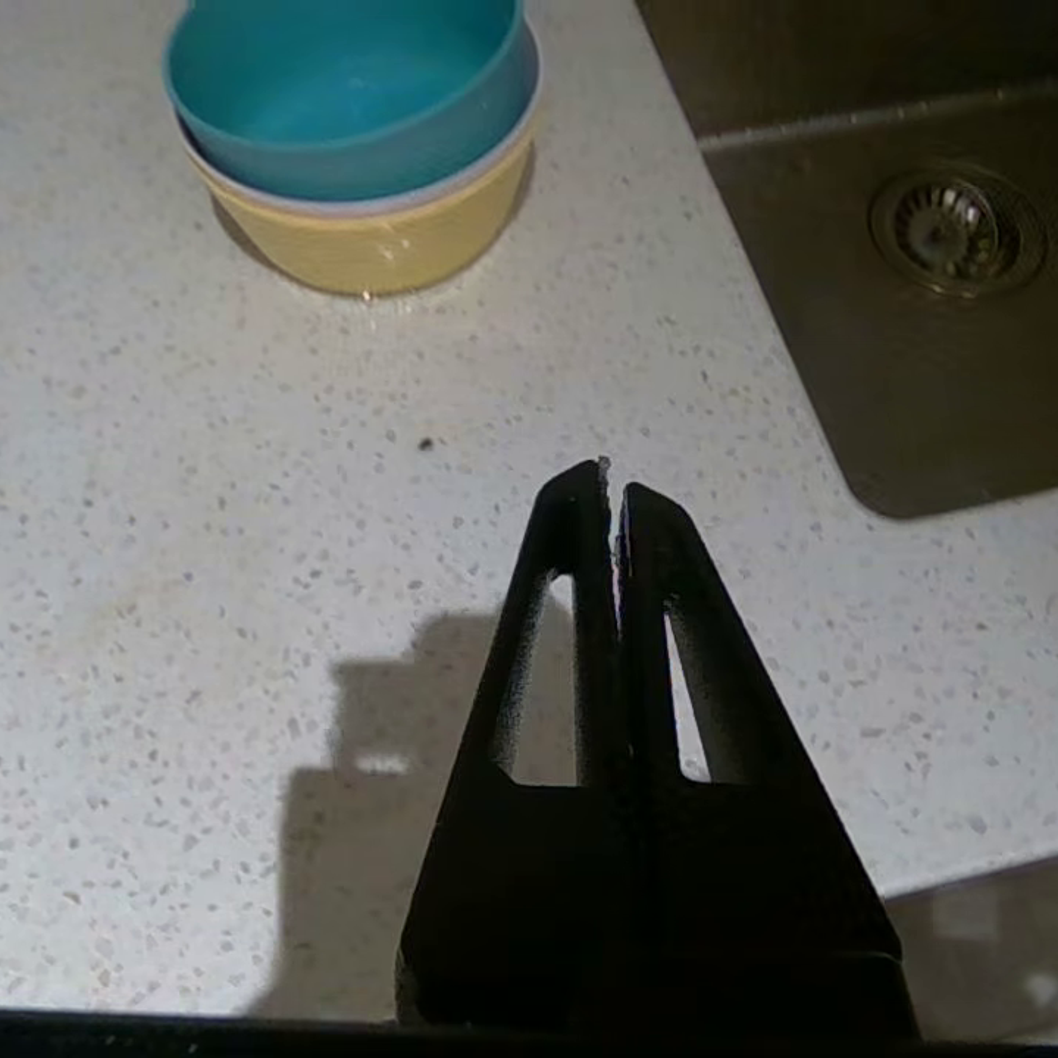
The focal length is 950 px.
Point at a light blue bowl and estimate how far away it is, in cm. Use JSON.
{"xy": [348, 97], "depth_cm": 34.1}
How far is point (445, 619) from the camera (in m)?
0.278
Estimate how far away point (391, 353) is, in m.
0.318
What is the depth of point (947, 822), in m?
0.246
